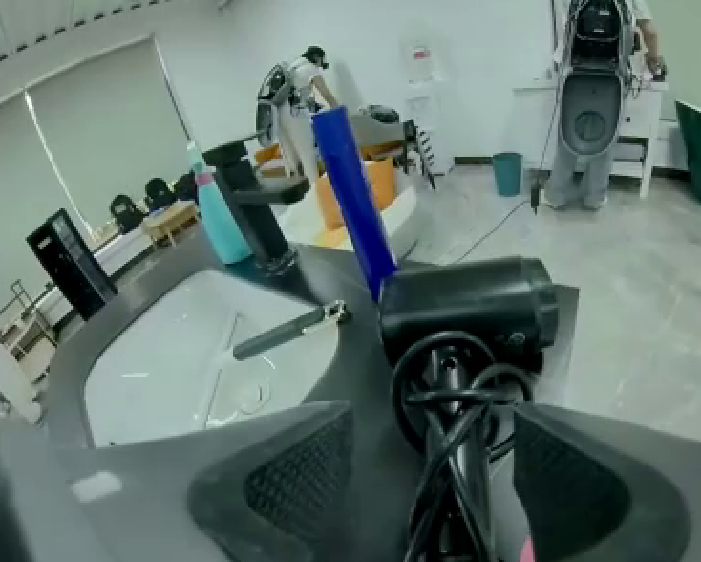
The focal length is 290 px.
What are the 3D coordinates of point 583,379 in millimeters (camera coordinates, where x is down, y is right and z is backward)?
(377, 805, -787)

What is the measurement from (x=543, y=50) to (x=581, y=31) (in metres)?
1.11

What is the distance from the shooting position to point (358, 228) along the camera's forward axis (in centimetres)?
23.6

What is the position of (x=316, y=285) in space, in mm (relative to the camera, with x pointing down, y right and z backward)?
(6, -43, -366)

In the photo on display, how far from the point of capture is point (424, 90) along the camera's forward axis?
2.19 meters

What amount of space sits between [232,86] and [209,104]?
1.386 ft

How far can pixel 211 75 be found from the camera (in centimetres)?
355.3

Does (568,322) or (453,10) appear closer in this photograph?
(568,322)

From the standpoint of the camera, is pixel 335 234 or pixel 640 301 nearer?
pixel 640 301

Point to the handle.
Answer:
[461,538]

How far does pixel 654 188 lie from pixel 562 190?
34.40 inches

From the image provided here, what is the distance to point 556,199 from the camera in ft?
4.95

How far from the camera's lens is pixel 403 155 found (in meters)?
2.06

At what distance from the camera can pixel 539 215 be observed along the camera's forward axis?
5.122 ft

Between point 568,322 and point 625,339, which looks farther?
point 625,339

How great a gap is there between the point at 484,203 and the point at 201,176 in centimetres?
195.5

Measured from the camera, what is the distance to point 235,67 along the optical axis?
3.68 m

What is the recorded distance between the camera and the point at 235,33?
3.35 metres
